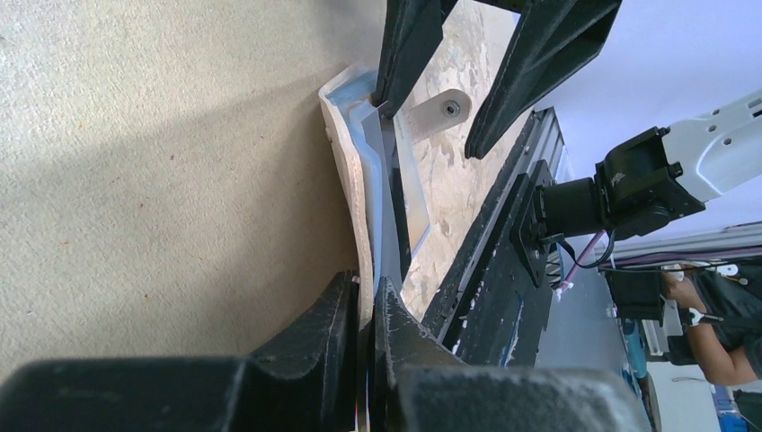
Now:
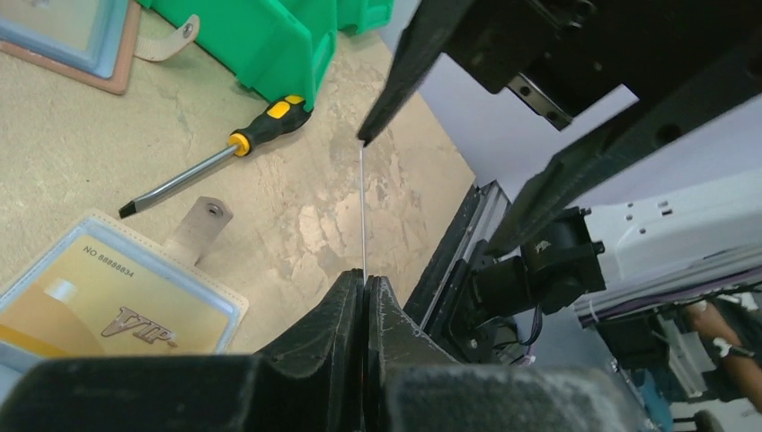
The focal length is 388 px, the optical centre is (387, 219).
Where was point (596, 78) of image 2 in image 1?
out of view
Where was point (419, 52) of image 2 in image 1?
moved
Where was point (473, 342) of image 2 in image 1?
[536, 253]
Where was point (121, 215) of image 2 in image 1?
out of view
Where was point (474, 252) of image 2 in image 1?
[536, 169]
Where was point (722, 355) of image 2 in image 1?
[693, 321]
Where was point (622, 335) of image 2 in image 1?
[628, 286]
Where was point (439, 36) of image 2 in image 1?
moved
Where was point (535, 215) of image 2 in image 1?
moved
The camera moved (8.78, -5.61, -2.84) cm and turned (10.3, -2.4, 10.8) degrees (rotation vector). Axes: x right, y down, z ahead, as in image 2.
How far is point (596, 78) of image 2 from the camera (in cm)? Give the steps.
In image 1: out of view, so can't triangulate
Depth ~ 18.1 cm
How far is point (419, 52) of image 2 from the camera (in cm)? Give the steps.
In image 1: it moved, so can't triangulate
Depth ~ 15.2 cm
